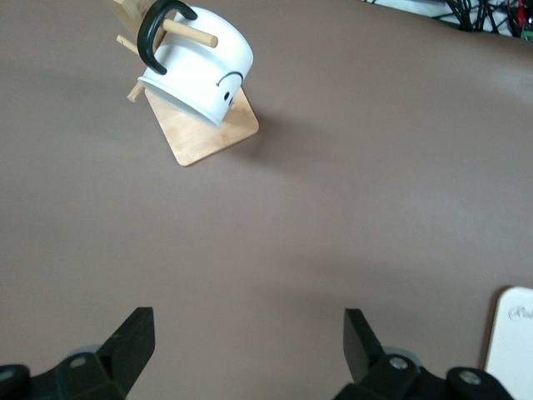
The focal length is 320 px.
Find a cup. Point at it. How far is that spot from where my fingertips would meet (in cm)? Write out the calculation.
Where the fingertips would meet: pixel (248, 325), depth: about 16.4 cm
Cup: pixel (198, 78), depth: about 29.9 cm
Ahead = object depth - fingertip depth = 29.9 - 16.4 = 13.5 cm
Right of the fingertips: about -5.5 cm
Down from the fingertips: about -17.8 cm
Straight-line distance = sqrt(ahead^2 + right^2 + down^2) = sqrt(13.5^2 + (-5.5)^2 + (-17.8)^2) = 23.0 cm
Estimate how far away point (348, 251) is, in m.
0.584
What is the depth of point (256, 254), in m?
0.584
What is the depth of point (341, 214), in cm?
58.4
